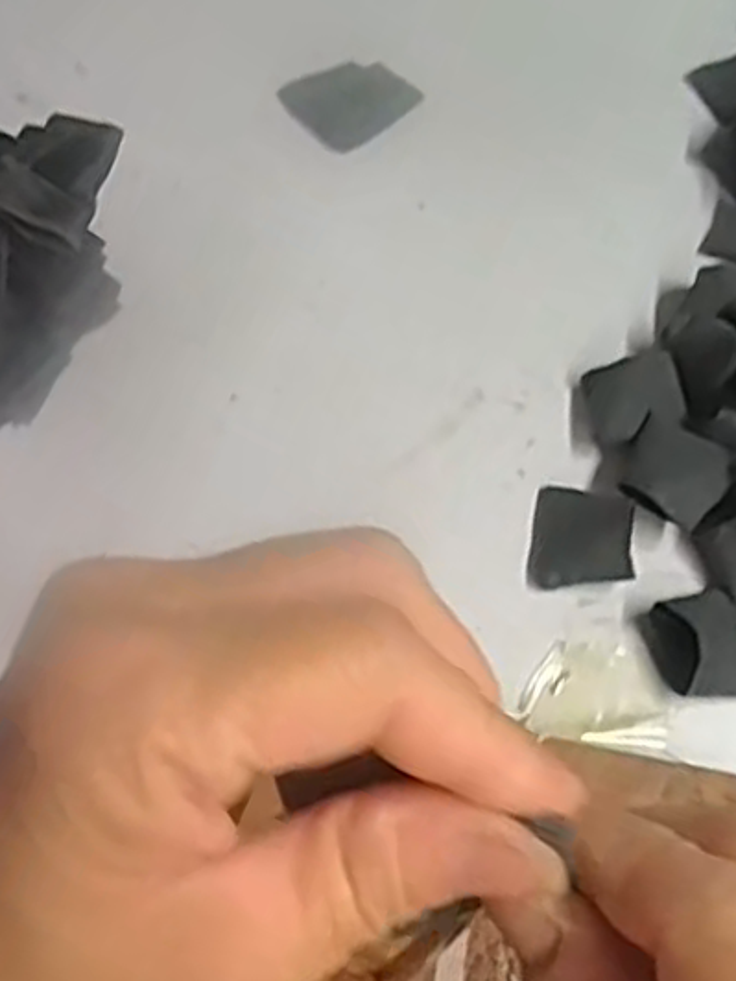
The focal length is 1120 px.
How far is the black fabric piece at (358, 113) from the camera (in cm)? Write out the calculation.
Edge pixels: (305, 129), (389, 69)
Physical size ≈ 5.1 cm
Size in the image = √((389 - 305)² + (129 - 69)²) = 103 px
Distance = focal length × physical size / size in the image = 1120 × 5.1 / 103 = 55.5 cm
